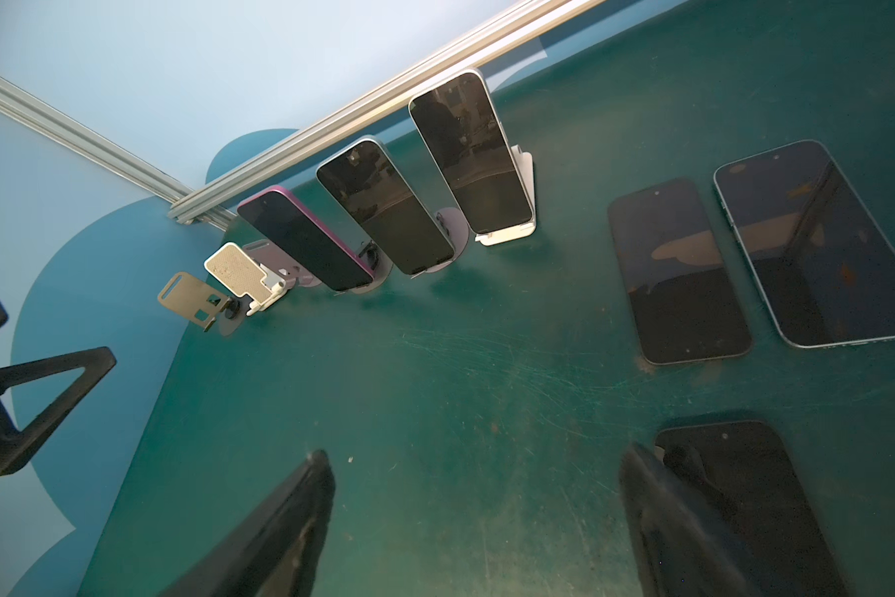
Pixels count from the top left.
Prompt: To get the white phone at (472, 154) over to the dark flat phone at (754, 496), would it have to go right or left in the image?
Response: right

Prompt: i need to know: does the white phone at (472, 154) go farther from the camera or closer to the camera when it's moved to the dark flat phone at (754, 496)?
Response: closer

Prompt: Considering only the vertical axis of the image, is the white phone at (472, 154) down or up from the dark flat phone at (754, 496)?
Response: up

